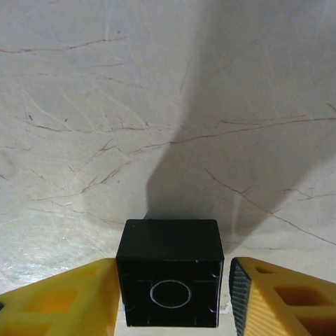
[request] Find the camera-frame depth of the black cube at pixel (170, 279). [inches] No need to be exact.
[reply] The camera is 3in from the black cube at pixel (170, 279).
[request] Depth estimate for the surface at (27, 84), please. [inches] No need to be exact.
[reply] About 3in.
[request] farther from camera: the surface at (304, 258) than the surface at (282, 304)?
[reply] yes
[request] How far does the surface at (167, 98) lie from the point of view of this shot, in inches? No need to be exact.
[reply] The depth is 3in.
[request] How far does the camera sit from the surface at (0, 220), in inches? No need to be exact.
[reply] The surface at (0, 220) sits about 4in away.
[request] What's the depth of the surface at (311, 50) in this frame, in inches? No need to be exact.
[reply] Roughly 3in from the viewpoint.
